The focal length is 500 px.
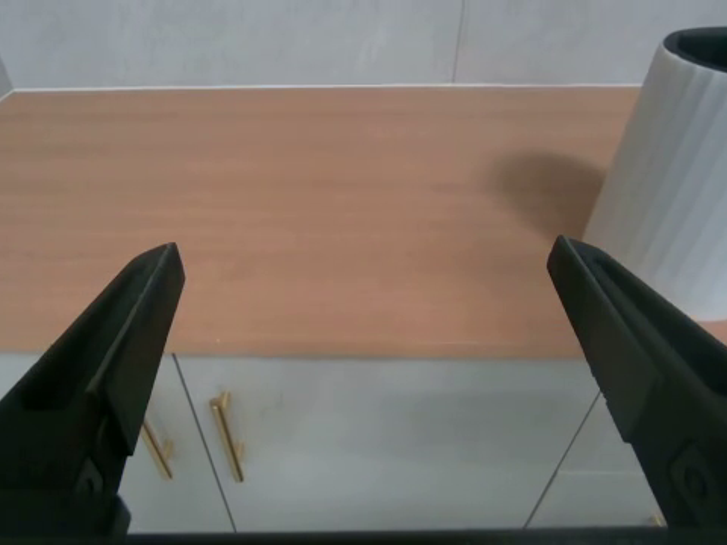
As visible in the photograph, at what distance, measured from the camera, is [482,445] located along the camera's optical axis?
546 mm

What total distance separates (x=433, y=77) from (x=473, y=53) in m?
0.073

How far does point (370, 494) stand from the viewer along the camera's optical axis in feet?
2.074

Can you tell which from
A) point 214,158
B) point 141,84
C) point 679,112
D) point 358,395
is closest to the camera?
point 679,112

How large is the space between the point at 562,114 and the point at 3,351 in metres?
0.786

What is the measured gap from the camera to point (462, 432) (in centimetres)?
52.2

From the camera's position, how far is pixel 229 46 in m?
0.806

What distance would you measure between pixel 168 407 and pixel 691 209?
1.585ft

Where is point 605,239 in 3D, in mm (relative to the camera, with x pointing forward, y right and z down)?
(456, 216, -29)

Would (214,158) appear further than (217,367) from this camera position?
Yes

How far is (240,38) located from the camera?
2.620ft

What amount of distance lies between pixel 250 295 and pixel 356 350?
4.41 inches

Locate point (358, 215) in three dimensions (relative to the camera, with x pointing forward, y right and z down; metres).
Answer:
(0.545, -0.007, -0.062)

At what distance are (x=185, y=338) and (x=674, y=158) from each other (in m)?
0.404

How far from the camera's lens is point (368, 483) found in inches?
23.86

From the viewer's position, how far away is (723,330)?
0.430m

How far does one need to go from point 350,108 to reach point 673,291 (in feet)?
1.753

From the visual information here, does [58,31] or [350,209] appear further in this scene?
[58,31]

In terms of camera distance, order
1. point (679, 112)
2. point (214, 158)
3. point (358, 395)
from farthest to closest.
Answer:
point (214, 158), point (358, 395), point (679, 112)

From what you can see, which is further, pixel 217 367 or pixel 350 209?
pixel 350 209

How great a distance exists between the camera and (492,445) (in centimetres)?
54.6

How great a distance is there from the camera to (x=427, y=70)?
2.798 feet

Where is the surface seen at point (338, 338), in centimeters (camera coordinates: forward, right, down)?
(40.5, -2.2, 5.4)
